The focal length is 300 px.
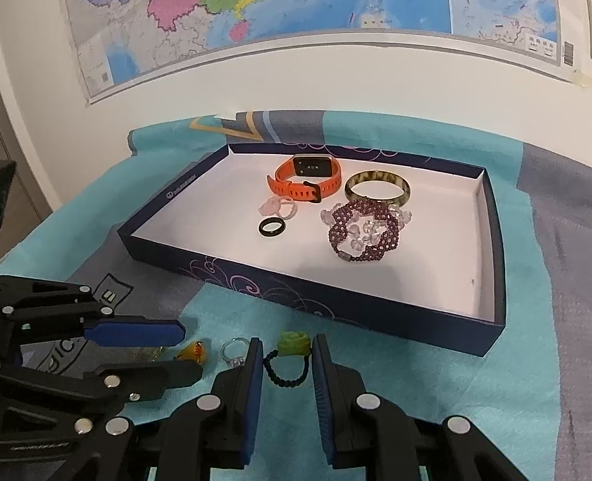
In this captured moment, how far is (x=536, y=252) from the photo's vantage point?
190mm

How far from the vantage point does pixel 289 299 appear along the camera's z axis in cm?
17.9

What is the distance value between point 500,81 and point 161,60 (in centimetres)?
51.9

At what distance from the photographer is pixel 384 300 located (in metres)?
0.143

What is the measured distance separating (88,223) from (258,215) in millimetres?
249

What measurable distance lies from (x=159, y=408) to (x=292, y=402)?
79 mm

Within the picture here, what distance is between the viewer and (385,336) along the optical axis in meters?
0.160

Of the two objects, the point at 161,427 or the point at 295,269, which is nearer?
the point at 161,427

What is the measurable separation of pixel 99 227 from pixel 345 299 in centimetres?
31.9

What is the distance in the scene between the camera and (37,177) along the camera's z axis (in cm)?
97.0

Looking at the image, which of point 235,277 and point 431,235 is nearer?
point 235,277

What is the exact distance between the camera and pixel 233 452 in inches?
2.34

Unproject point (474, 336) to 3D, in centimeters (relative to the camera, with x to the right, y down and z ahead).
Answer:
(9.4, 4.8, 13.0)

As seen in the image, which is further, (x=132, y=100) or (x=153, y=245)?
(x=132, y=100)

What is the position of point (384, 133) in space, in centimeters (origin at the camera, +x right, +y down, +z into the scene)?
(10.9, -13.3, 34.0)

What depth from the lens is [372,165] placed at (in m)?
0.293

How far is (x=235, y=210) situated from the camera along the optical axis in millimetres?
285
